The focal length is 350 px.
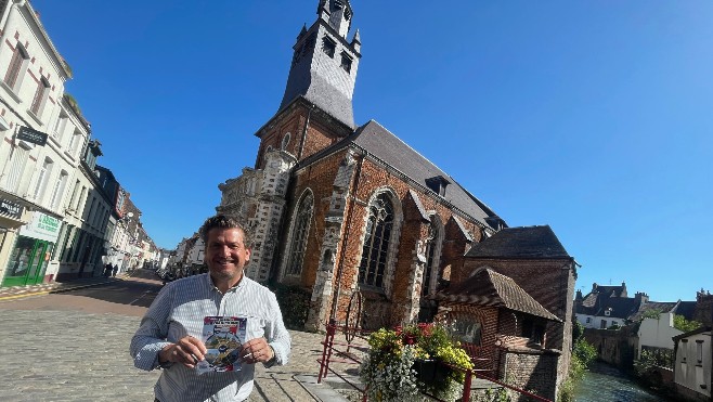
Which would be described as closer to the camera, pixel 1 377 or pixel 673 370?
pixel 1 377

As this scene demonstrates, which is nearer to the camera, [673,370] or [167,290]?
[167,290]

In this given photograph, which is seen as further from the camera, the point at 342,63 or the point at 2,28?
the point at 342,63

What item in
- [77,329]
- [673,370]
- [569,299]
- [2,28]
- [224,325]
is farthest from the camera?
[673,370]

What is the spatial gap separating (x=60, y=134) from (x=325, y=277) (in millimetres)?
12685

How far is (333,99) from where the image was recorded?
22984mm

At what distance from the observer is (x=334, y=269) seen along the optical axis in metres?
14.5

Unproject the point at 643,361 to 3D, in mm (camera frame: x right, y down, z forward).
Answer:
(25294, 14153, 30859)

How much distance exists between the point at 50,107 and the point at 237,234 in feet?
52.1

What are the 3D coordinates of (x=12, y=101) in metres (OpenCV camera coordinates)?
(-10.68, -3.09, 10.85)

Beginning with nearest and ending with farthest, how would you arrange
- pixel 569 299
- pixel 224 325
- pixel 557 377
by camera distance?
pixel 224 325 < pixel 557 377 < pixel 569 299

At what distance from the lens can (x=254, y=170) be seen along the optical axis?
21906 millimetres

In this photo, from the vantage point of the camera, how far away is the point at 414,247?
16422 millimetres

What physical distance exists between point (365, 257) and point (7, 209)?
520 inches

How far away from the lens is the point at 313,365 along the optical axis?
26.7ft

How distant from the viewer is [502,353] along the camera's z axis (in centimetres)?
1073

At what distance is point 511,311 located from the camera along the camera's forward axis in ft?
39.1

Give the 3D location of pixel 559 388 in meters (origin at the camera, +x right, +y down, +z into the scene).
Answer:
(8.10, 7.48, 13.95)

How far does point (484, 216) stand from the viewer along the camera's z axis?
85.2 feet

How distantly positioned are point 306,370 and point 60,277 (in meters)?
18.4

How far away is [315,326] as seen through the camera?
13.7 metres

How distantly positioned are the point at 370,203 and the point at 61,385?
494 inches

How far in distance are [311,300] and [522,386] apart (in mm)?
7933
